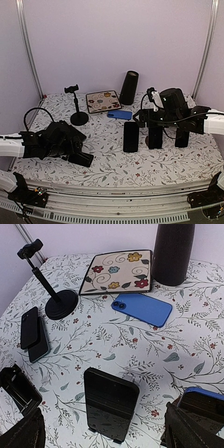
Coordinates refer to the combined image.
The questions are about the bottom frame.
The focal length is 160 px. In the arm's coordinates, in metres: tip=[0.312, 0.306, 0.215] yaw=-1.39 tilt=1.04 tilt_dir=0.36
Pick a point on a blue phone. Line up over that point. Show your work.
Blue phone: at (141, 308)
Where the gripper would land: (130, 420)
Gap right in the picture ≈ 0.042 m
Gap up in the picture ≈ 0.250 m
Picture right, in the arm's axes = (cos(yaw), sin(yaw)) = (cos(-1.39), sin(-1.39)) = (0.180, -0.984)
Picture up, in the arm's axes = (-sin(yaw), cos(yaw)) = (0.984, 0.180)
Move = gap right · picture right + gap up · picture up = 0.042 · (0.180, -0.984) + 0.250 · (0.984, 0.180) = (0.254, 0.004) m
New position = tip + move = (0.312, 0.306) + (0.254, 0.004) = (0.566, 0.310) m
Length of the move = √(0.254² + 0.004²) = 0.254 m
Lined up before moving (within 0.02 m)? 0.254 ≥ 0.02, so no
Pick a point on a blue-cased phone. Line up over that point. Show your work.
Blue-cased phone: at (209, 403)
Where the gripper would land: (130, 420)
Gap right in the picture ≈ 0.095 m
Gap up in the picture ≈ 0.002 m
Picture right, in the arm's axes = (cos(yaw), sin(yaw)) = (cos(-1.39), sin(-1.39)) = (0.180, -0.984)
Picture up, in the arm's axes = (-sin(yaw), cos(yaw)) = (0.984, 0.180)
Move = gap right · picture right + gap up · picture up = 0.095 · (0.180, -0.984) + 0.002 · (0.984, 0.180) = (0.019, -0.093) m
New position = tip + move = (0.312, 0.306) + (0.019, -0.093) = (0.331, 0.213) m
Length of the move = √(0.019² + (-0.093)²) = 0.095 m
Lined up before moving (within 0.02 m)? 0.095 ≥ 0.02, so no
